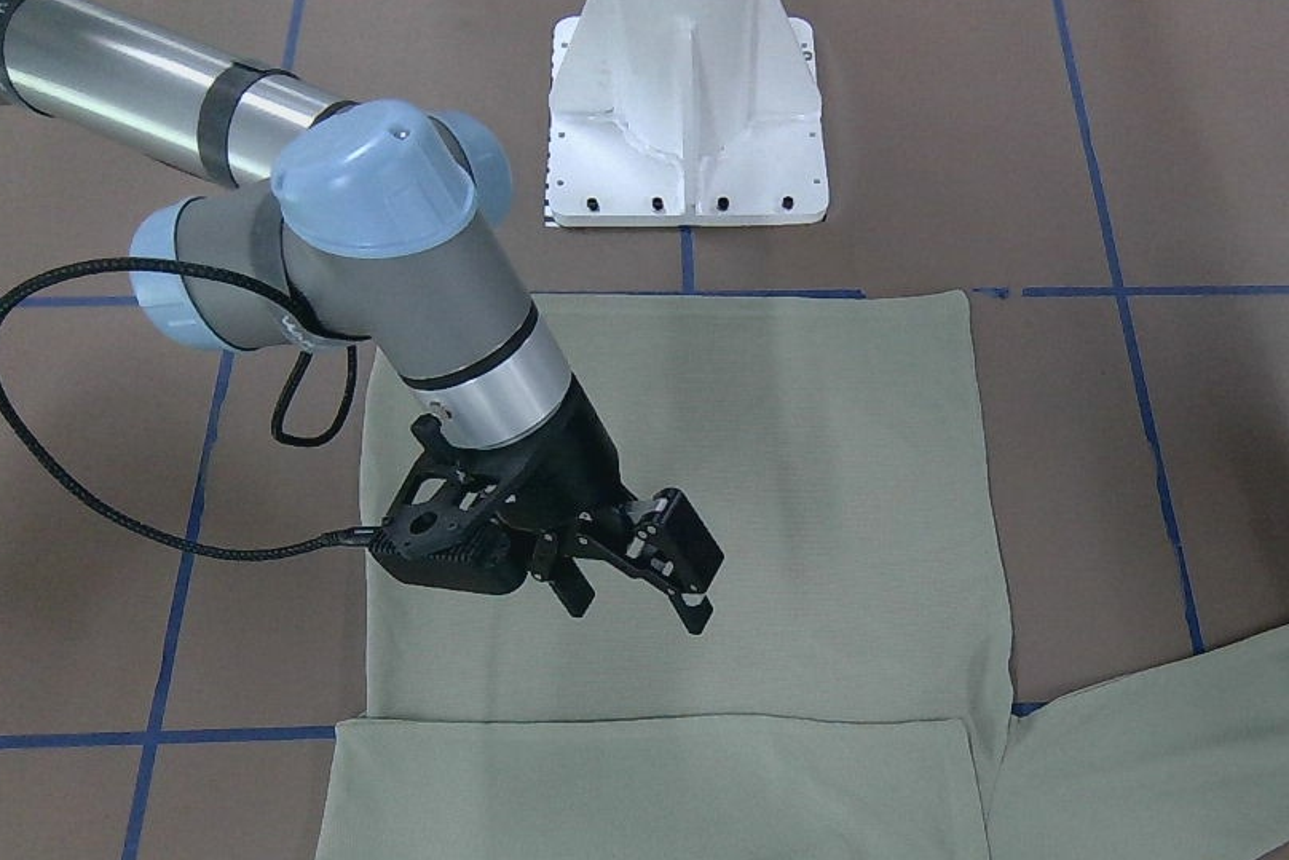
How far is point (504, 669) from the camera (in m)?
0.840
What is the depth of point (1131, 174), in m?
1.080
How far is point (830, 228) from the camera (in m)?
1.029
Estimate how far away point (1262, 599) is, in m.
0.894
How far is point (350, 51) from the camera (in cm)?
111.2
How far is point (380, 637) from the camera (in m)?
0.833
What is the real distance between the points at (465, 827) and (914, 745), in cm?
33.2
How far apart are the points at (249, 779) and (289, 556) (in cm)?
17.8
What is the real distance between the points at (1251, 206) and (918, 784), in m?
0.677
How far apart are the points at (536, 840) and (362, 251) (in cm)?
45.5
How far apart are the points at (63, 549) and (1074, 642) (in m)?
0.805
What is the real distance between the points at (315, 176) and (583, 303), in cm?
53.3
